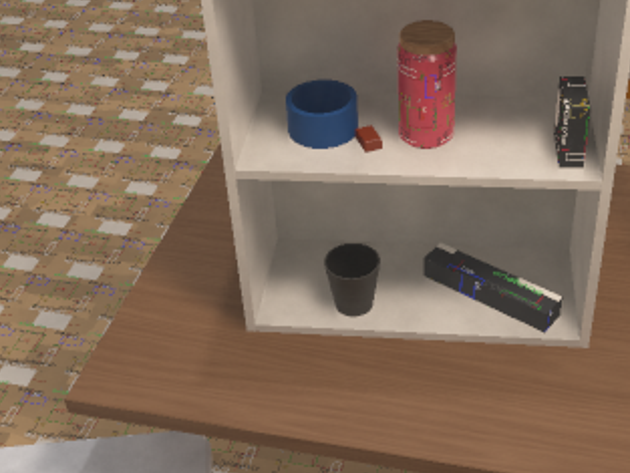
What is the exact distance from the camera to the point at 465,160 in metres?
1.221

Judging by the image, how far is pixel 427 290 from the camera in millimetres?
1431

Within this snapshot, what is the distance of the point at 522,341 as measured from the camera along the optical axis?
1.351 m

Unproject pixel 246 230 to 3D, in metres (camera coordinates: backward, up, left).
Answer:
(-1.316, 0.008, 0.090)

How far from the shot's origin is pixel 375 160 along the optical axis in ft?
4.045

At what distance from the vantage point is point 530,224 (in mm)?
1463

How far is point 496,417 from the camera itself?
4.132ft

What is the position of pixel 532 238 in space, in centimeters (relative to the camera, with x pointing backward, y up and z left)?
(-147.9, -0.3, -32.6)

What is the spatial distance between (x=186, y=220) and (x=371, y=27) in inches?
19.51

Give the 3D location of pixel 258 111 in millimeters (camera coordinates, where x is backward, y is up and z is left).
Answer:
(-1338, 169, 76)

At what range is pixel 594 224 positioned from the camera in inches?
48.09

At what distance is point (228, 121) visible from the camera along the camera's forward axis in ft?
3.899

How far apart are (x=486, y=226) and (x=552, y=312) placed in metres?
0.189

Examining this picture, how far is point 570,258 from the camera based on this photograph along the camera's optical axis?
1.467 metres
